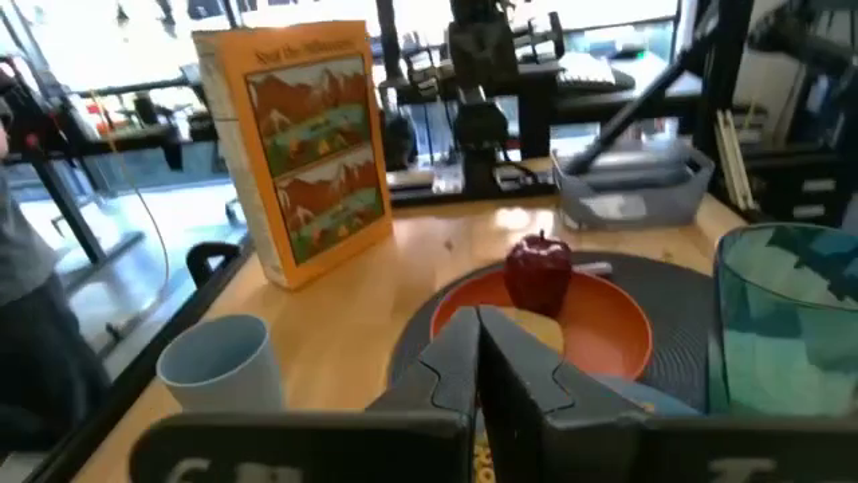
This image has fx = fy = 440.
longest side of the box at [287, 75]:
300 millimeters
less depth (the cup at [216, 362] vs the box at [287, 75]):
The cup
